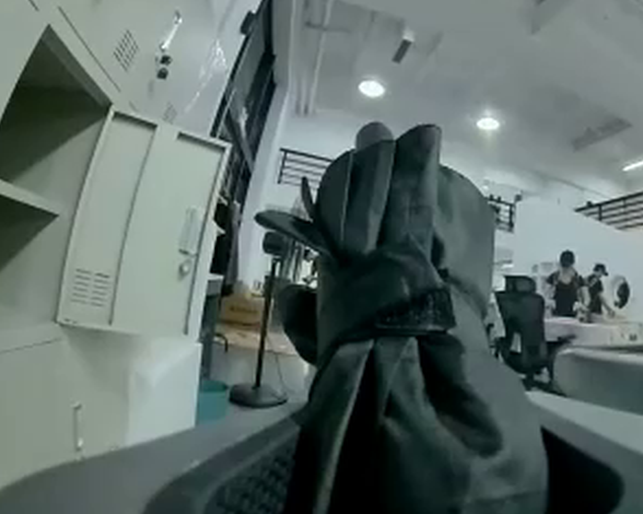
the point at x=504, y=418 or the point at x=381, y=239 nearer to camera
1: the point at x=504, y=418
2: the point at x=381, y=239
1
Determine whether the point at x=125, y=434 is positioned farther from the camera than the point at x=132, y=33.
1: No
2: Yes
2
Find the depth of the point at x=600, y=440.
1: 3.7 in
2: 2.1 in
2
